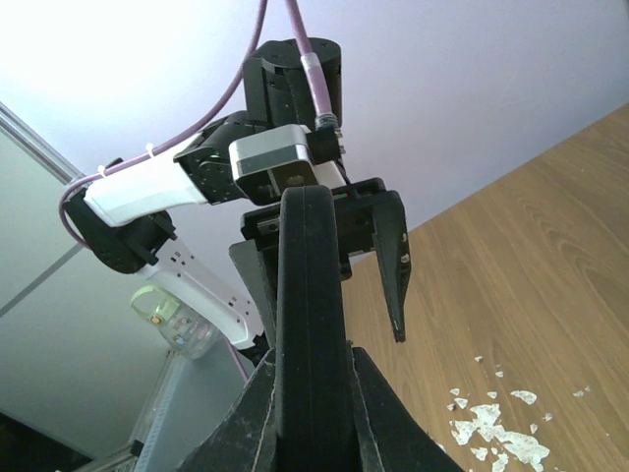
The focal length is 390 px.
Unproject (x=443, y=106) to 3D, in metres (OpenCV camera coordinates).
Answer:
(0.241, -0.247, 0.723)

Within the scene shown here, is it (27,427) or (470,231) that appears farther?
(27,427)

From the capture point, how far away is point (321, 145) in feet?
0.680

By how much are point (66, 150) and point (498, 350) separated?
2.775 ft

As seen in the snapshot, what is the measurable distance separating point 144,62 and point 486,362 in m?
0.727

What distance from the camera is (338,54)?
271 mm

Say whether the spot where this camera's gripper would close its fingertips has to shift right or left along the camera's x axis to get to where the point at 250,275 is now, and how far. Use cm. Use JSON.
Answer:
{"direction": "left", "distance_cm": 4.1}

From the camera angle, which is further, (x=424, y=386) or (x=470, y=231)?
(x=470, y=231)

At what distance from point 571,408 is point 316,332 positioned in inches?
17.40

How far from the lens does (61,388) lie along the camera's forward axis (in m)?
1.216

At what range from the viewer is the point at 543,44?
666mm

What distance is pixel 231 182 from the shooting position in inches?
13.28

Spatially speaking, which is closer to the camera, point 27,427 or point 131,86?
point 131,86

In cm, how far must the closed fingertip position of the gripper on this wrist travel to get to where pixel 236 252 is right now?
15.8

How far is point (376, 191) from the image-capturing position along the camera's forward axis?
0.259 m

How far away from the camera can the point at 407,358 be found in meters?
0.568

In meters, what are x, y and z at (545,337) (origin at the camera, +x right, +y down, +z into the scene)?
(0.276, 0.120, 0.458)

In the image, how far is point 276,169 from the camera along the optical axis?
20.1cm

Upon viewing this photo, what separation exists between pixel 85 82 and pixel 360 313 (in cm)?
65.7

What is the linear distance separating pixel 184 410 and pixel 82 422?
0.703 metres

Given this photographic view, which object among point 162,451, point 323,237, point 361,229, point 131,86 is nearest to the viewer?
point 323,237

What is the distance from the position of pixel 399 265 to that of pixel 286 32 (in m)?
0.578

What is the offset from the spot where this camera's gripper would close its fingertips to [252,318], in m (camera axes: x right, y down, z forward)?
(-0.097, 0.089, 0.487)

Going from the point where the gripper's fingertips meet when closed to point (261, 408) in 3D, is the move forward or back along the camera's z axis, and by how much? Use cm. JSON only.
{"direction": "back", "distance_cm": 2.9}

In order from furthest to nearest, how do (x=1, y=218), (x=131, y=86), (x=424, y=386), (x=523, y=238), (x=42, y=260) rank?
(x=42, y=260) → (x=1, y=218) → (x=131, y=86) → (x=523, y=238) → (x=424, y=386)

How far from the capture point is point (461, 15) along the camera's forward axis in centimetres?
64.3

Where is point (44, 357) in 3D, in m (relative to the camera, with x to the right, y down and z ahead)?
(-0.816, 0.360, 1.144)
